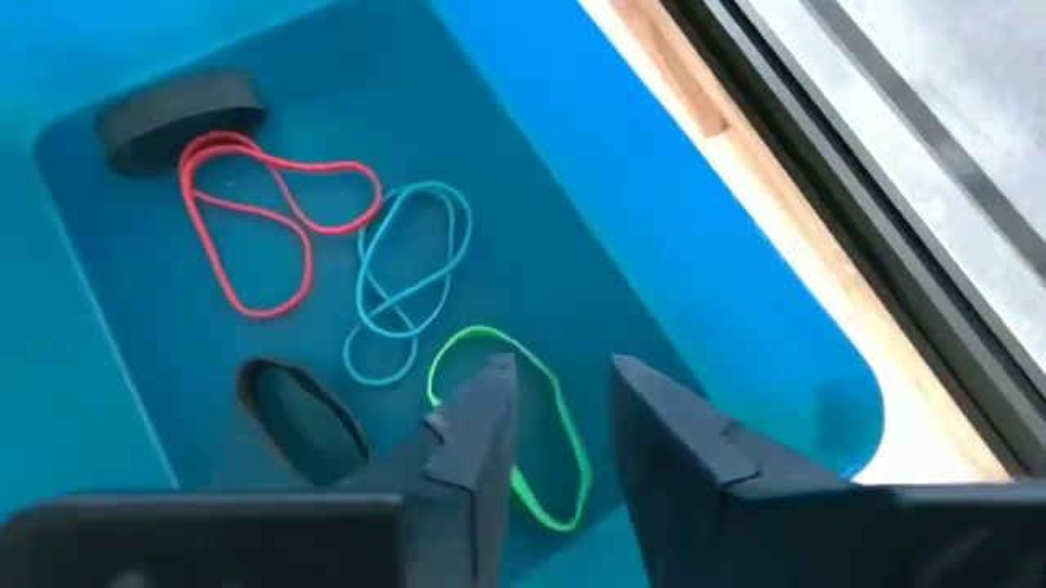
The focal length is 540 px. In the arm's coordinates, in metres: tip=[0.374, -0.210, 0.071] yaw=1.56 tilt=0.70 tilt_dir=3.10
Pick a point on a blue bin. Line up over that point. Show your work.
Blue bin: pixel (478, 95)
Going straight down, the gripper lands at: (545, 419)
Gap right in the picture ≈ -0.026 m
Gap up in the picture ≈ 0.130 m
Picture right, in the arm's axes = (cos(yaw), sin(yaw)) = (cos(1.56), sin(1.56)) = (0.011, 1.000)
Picture up, in the arm's axes = (-sin(yaw), cos(yaw)) = (-1.000, 0.011)
Move = gap right × picture right + gap up × picture up = -0.026 × (0.011, 1.000) + 0.130 × (-1.000, 0.011) = (-0.130, -0.025) m
Goal = tip + move = (0.374, -0.210) + (-0.130, -0.025) = (0.244, -0.235) m
Distance to move = √((-0.130)² + (-0.025)²) = 0.132 m
Already lined up (within 0.02 m)? 0.132 ≥ 0.02, so no
